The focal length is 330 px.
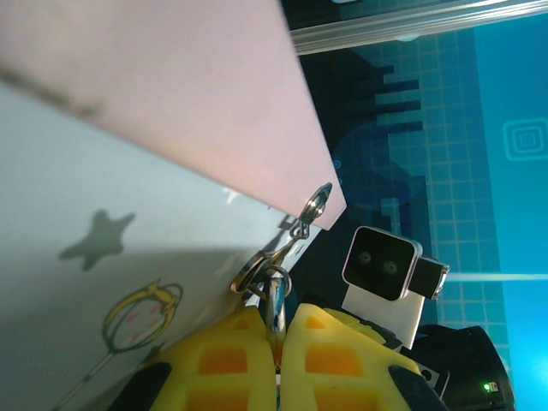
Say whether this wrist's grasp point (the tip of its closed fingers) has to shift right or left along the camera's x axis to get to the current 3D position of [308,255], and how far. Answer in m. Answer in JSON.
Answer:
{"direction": "right", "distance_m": 0.069}

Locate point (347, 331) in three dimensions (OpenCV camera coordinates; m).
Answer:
(0.017, 0.029, 0.076)

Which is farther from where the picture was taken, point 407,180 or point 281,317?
point 407,180

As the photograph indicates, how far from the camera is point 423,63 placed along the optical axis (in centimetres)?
65.9

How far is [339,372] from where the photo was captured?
0.214 feet

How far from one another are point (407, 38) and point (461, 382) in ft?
2.122

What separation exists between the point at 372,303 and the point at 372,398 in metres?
0.183

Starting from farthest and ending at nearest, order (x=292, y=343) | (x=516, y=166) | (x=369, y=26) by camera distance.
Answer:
(x=369, y=26), (x=516, y=166), (x=292, y=343)

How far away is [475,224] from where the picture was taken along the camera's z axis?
0.603 meters

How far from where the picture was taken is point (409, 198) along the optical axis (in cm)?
63.9

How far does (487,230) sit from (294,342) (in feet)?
2.132

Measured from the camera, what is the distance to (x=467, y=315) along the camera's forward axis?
1.936 ft

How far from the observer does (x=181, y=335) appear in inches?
2.85

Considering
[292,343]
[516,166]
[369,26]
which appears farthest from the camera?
[369,26]

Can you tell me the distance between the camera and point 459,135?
2.059 feet

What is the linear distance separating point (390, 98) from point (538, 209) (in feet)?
1.083

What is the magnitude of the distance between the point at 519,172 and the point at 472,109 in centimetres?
14.4

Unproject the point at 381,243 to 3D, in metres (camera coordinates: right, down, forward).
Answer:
(0.072, 0.026, 0.222)

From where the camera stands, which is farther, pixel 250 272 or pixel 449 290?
pixel 449 290

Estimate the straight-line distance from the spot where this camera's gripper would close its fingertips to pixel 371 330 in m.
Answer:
0.120

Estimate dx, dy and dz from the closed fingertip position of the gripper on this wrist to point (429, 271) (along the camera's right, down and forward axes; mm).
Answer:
(99, 9, 121)

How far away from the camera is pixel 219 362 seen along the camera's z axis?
66 millimetres

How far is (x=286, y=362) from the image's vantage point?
63 millimetres

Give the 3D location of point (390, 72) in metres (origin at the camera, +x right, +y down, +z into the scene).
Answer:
(0.237, -0.269, 0.673)

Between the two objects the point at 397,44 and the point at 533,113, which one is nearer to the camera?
the point at 533,113

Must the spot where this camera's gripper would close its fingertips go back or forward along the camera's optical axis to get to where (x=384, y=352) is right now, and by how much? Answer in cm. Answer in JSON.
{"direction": "back", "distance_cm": 2.7}

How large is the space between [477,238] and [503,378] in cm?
42.1
